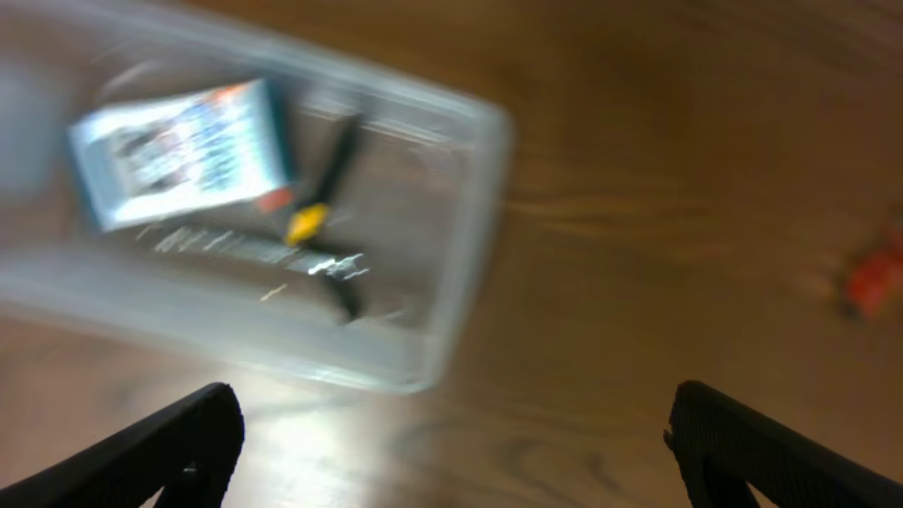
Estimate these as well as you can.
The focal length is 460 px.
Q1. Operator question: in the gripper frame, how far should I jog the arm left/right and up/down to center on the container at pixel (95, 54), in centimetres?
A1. left: 27.3 and up: 6.5

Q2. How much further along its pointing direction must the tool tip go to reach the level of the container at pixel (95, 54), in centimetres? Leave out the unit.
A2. 30.6

